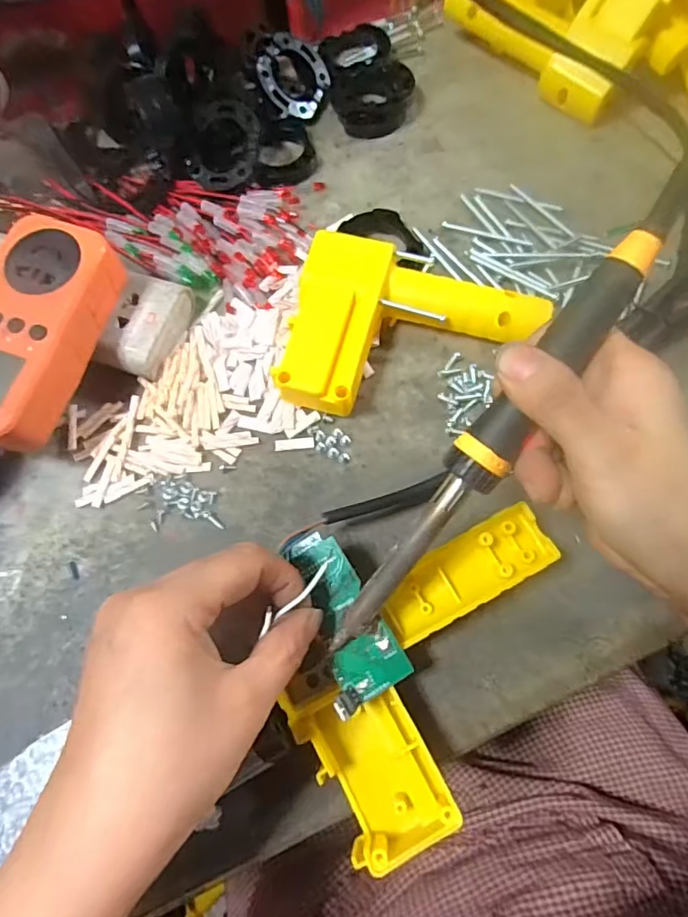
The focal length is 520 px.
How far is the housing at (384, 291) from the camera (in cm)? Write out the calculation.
Edges: (308, 252), (548, 321)
True size ≈ 15.0 cm
Size in pixels = √((548 - 308)² + (321 - 252)²) = 250 px
Depth = focal length × true size / size in pixels = 520 × 15.0 / 250 = 31.2 cm
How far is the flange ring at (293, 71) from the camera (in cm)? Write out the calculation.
Edges: (286, 32), (286, 117)
True size ≈ 6.4 cm
Size in pixels = 117 - 32 = 85 px
Depth = focal length × true size / size in pixels = 520 × 6.4 / 85 = 39.2 cm
